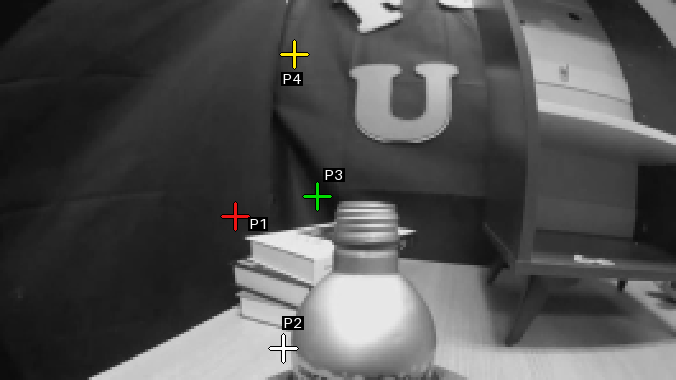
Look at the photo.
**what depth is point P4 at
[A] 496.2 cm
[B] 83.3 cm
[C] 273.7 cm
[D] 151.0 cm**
B

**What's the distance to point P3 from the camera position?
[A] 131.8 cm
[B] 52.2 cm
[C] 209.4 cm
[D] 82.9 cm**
D

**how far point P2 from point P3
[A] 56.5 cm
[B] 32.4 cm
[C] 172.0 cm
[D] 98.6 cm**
A

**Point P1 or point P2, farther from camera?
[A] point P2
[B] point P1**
B

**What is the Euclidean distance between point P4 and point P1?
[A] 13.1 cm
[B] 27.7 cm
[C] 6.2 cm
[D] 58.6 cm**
D

